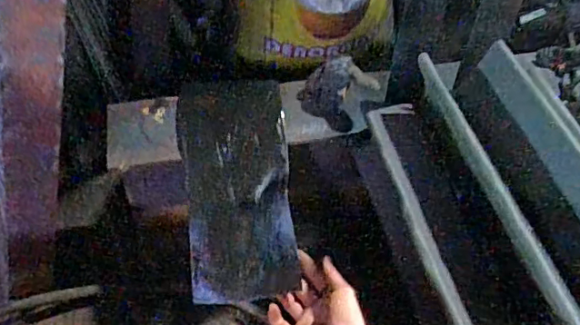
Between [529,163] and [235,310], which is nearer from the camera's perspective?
[529,163]

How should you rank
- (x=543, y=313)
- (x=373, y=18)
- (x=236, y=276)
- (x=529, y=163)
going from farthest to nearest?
(x=373, y=18), (x=236, y=276), (x=529, y=163), (x=543, y=313)

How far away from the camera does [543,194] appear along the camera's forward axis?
1.702ft

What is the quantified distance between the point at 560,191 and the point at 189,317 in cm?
47.0

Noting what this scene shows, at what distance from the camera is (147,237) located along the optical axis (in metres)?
0.748

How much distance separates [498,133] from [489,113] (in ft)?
0.085

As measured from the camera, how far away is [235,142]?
0.642 m

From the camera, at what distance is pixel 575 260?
1.585ft

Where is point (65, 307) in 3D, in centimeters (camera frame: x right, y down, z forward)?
(-29.3, 18.9, 70.9)

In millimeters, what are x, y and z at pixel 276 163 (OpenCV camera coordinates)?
(-15, 2, 630)

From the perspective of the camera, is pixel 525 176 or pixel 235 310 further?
pixel 235 310

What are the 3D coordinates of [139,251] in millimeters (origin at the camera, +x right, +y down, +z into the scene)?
(-205, 121, 742)

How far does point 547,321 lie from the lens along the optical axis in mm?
472

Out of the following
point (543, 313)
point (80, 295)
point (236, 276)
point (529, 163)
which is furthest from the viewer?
point (80, 295)

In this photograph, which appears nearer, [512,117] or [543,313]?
[543,313]

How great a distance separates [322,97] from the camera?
2.201ft

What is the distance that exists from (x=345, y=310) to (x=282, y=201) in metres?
0.141

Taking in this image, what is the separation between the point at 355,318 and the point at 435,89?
0.247 m

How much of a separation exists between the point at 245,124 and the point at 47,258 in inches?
12.48

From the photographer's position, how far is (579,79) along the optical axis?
27.57 inches

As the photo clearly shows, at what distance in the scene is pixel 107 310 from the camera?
71.2 cm

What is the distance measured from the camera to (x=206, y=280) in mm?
598

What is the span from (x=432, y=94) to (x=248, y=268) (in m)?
0.273
